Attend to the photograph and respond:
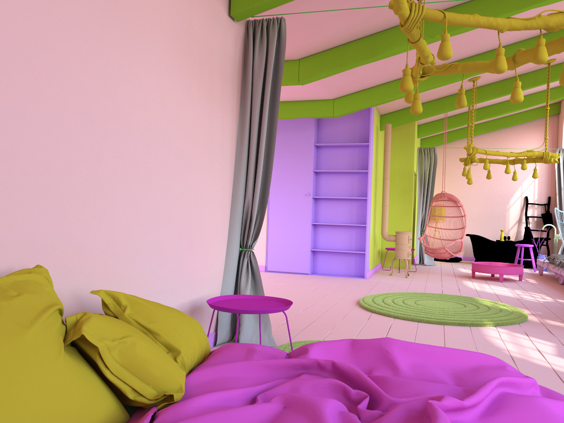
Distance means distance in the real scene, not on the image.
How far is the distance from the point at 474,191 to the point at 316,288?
7631 millimetres

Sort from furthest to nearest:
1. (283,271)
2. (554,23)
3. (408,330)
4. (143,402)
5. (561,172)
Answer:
(561,172)
(283,271)
(408,330)
(554,23)
(143,402)

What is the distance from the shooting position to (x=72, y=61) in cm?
232

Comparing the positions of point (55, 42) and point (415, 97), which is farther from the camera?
point (415, 97)

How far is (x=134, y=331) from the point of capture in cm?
192

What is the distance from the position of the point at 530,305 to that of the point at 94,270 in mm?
5654

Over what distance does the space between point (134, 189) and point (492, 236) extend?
39.0ft

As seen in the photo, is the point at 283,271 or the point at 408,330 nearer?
the point at 408,330

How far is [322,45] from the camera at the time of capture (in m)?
5.62

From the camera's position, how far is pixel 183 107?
332 centimetres

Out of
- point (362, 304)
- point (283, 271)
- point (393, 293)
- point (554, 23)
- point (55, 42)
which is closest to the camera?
point (55, 42)

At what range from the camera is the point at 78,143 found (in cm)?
237

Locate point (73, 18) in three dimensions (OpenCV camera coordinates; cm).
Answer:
(-99, -94, 231)

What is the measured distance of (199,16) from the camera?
3.49 meters

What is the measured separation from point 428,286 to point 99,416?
22.5 feet

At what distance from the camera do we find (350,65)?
567 centimetres

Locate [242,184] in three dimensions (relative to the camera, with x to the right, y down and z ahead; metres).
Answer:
(-0.34, -0.27, 4.15)

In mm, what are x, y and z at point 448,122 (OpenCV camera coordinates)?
(3775, -2150, 11102)

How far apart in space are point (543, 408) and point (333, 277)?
6691mm

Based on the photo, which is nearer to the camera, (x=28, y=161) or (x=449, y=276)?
(x=28, y=161)

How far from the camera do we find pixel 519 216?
41.5ft

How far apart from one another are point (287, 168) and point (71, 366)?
24.3 feet

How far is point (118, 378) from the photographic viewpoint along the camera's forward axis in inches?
69.3
